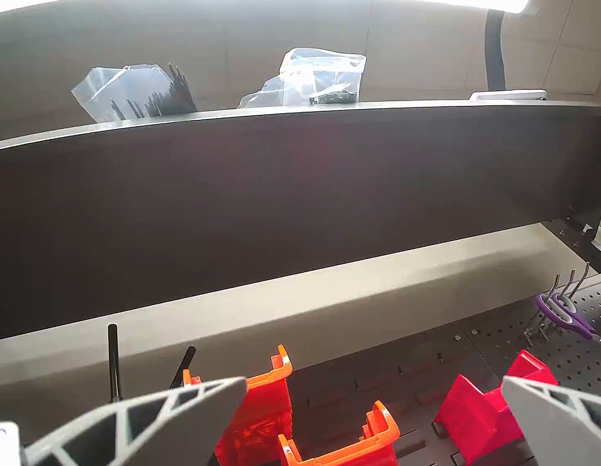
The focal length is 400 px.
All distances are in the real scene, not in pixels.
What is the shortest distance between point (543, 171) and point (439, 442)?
0.577 metres

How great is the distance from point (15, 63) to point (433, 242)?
1552 millimetres

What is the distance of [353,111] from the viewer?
1.775ft

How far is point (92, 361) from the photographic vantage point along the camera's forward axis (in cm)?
70.8

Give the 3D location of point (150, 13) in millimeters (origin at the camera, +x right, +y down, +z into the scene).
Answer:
(-547, -785, 1452)

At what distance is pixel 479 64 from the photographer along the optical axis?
6.318ft

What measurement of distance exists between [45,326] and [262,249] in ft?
1.107

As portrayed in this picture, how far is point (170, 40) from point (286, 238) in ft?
4.048

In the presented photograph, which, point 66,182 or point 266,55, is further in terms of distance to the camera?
point 266,55

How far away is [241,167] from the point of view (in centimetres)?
54.3

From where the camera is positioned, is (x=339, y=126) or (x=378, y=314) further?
(x=378, y=314)

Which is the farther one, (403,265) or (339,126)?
(403,265)

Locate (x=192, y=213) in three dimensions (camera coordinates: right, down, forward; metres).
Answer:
(-0.146, -0.027, 0.560)

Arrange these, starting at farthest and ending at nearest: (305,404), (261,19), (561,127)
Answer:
(261,19)
(561,127)
(305,404)

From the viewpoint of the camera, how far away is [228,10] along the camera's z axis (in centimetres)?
152.1

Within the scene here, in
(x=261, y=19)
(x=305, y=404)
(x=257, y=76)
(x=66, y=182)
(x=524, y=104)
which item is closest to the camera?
(x=66, y=182)

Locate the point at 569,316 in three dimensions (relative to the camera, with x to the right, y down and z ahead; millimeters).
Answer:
(409, 123, 536)

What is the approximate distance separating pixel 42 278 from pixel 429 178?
595mm

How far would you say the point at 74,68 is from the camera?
146.9cm

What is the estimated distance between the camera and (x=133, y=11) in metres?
1.428

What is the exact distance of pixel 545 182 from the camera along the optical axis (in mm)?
766

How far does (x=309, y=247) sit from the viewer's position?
666 mm

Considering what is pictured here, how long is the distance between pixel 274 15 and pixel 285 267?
1275 millimetres
